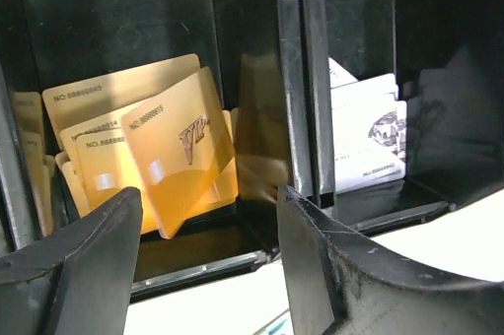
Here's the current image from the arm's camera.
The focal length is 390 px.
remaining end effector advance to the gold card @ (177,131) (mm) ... 60
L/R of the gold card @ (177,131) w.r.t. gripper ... left
